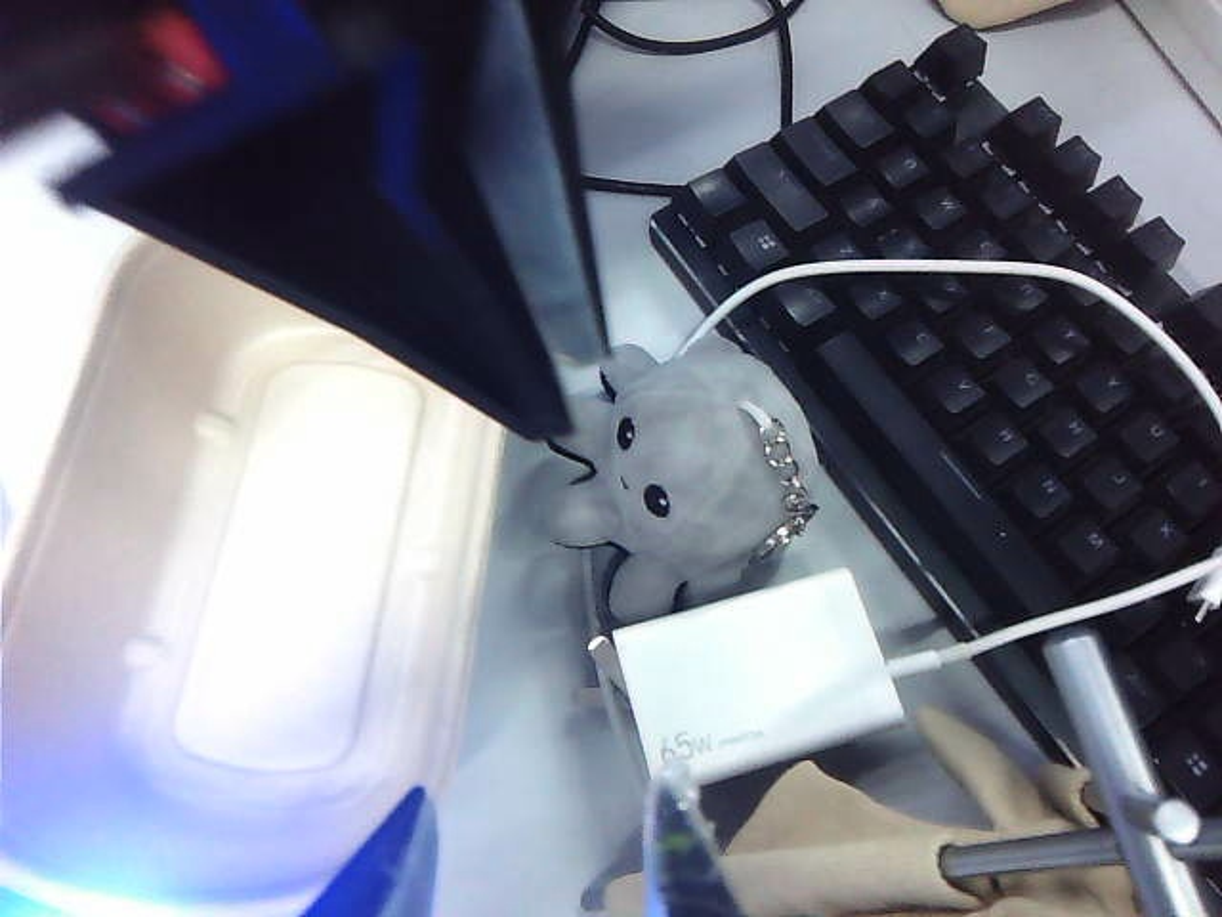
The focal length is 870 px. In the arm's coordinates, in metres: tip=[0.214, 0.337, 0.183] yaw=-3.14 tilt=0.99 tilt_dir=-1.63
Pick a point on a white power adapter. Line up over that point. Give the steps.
White power adapter: pixel (745, 682)
Going straight down, the gripper lands at: (533, 831)
Error right in the picture ≈ 0.052 m
Error up in the picture ≈ 0.036 m
Picture right, in the arm's axes = (cos(yaw), sin(yaw)) = (cos(-3.14), sin(-3.14)) = (-1.000, -0.002)
Picture up, in the arm's axes = (-sin(yaw), cos(yaw)) = (0.002, -1.000)
Move = error right × picture right + error up × picture up = 0.052 × (-1.000, -0.002) + 0.036 × (0.002, -1.000) = (-0.052, -0.036) m
New position = tip + move = (0.214, 0.337) + (-0.052, -0.036) = (0.162, 0.301) m
Distance to move = √((-0.052)² + (-0.036)²) = 0.063 m
Lined up already (within 0.02 m)? 0.063 ≥ 0.02, so no
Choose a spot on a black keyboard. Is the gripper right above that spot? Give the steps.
Black keyboard: pixel (1007, 430)
Going straight down, the gripper lands at: (533, 831)
Error right in the picture ≈ 0.132 m
Error up in the picture ≈ 0.112 m
Picture right, in the arm's axes = (cos(yaw), sin(yaw)) = (cos(-3.14), sin(-3.14)) = (-1.000, -0.002)
Picture up, in the arm's axes = (-sin(yaw), cos(yaw)) = (0.002, -1.000)
Move = error right × picture right + error up × picture up = 0.132 × (-1.000, -0.002) + 0.112 × (0.002, -1.000) = (-0.132, -0.112) m
New position = tip + move = (0.214, 0.337) + (-0.132, -0.112) = (0.082, 0.225) m
Distance to move = √((-0.132)² + (-0.112)²) = 0.173 m
Lined up (within 0.02 m)? 0.173 ≥ 0.02, so no
